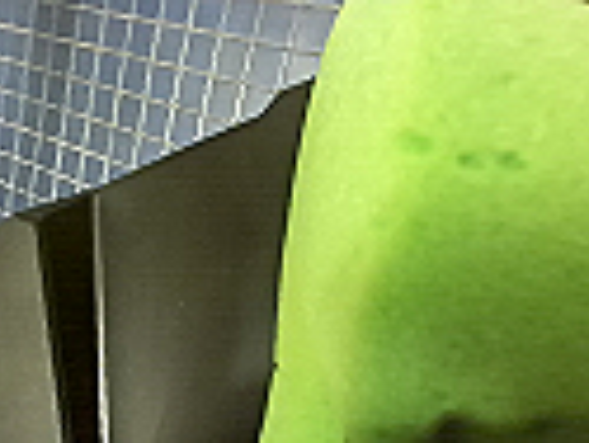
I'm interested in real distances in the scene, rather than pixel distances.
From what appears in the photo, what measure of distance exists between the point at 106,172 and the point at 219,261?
45.2 cm

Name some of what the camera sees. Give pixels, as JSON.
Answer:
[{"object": "bright green sponge", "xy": [506, 223]}]

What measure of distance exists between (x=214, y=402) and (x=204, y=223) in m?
0.118

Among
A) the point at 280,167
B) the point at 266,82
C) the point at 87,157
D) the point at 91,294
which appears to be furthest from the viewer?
the point at 87,157

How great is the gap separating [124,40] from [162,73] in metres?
0.084

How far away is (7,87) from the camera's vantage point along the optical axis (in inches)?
28.79

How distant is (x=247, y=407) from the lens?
0.839ft

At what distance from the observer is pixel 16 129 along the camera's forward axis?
2.394ft

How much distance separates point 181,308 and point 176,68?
397 millimetres

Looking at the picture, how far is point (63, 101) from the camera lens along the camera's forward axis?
26.56 inches

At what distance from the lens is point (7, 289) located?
329mm

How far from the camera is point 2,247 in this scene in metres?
0.334

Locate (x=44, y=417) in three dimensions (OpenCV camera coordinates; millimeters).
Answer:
(-176, 139, 302)

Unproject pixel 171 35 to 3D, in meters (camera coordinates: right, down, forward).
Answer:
(-0.165, -0.252, 0.571)

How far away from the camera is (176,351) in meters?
0.287

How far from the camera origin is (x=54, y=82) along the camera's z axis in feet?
2.230

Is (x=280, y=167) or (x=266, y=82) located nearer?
(x=280, y=167)

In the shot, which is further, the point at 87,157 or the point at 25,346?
the point at 87,157
